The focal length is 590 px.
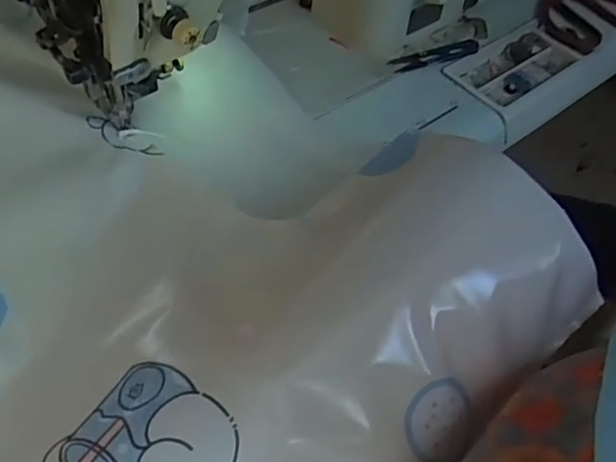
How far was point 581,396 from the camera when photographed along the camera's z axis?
0.975 feet

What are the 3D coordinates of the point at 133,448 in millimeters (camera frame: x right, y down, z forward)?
(-89, 110, 302)

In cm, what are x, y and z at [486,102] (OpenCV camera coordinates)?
(18.6, -13.4, 62.1)

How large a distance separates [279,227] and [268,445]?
0.167 metres

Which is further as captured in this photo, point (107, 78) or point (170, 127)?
point (170, 127)

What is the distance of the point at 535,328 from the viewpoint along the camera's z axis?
0.376 m

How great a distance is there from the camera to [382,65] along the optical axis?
63.2 centimetres

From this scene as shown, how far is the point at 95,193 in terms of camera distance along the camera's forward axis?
0.471 meters

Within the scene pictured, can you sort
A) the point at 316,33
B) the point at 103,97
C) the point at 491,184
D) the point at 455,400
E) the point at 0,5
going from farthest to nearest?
the point at 316,33 → the point at 0,5 → the point at 103,97 → the point at 491,184 → the point at 455,400

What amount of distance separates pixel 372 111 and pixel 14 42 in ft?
1.163

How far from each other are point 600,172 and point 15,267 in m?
1.637

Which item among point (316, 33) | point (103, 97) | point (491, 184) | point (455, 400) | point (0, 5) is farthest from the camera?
point (316, 33)

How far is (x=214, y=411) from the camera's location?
30.4 cm

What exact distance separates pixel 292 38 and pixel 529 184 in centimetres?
36.2

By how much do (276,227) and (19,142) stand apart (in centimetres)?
24.7

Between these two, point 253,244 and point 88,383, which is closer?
point 88,383

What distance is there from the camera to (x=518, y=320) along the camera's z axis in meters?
0.374

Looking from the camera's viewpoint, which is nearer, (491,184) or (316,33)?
(491,184)

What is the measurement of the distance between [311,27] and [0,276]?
1.432 ft

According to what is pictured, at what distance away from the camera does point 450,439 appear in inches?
13.04

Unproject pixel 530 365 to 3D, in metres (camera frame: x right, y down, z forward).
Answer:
(0.138, 0.083, 0.370)

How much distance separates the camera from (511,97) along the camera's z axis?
2.074 ft

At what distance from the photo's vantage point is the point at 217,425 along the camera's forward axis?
0.982ft
